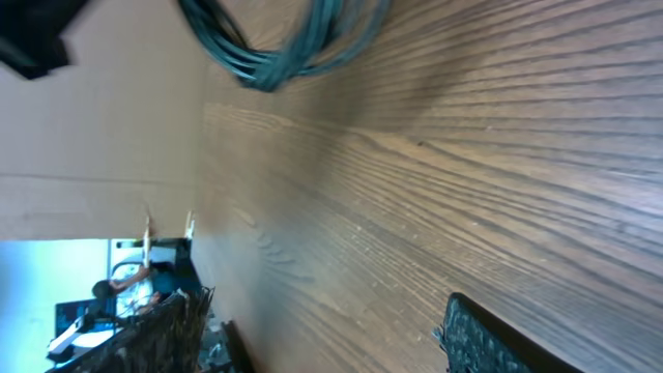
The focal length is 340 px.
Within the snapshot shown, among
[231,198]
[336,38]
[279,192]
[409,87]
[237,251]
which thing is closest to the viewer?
[409,87]

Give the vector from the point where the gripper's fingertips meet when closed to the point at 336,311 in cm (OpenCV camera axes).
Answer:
(0.7, 8.4, 22.1)

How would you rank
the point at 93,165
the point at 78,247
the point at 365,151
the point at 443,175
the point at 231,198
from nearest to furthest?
the point at 443,175 → the point at 365,151 → the point at 231,198 → the point at 93,165 → the point at 78,247

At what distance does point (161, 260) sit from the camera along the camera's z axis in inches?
143.60

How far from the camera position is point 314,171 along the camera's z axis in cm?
36.2

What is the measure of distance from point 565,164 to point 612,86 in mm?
38

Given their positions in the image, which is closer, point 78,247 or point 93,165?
point 93,165

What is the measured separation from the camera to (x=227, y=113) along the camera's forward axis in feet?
2.203

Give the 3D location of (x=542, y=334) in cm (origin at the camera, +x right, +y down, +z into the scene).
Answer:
(10.6, 7.4, 16.5)

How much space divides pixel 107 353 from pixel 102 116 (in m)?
0.875

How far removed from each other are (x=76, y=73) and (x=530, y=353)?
0.928 m

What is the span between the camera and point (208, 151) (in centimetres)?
78.8

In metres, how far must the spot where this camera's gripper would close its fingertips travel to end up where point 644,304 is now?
0.134

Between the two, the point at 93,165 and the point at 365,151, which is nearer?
the point at 365,151

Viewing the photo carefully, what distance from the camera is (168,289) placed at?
11.185ft

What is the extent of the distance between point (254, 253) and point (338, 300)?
226 millimetres

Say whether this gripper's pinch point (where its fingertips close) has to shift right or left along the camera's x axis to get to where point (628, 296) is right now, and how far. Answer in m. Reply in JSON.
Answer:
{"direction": "right", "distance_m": 0.124}

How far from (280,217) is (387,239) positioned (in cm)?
20.4

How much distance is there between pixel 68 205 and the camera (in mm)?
776

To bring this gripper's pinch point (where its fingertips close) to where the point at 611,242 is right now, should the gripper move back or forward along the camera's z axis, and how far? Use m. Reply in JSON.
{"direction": "forward", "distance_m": 0.049}

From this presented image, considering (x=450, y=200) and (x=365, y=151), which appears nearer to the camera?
(x=450, y=200)

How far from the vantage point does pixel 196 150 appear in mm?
887

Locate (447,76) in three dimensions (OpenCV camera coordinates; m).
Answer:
(0.078, -0.071, 0.220)

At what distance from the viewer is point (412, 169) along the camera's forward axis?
0.796 feet

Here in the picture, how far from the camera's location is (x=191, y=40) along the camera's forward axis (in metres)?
0.822

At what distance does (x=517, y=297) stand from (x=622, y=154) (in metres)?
0.084

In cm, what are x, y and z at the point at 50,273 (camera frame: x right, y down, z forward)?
(-266.6, 84.5, 318.8)
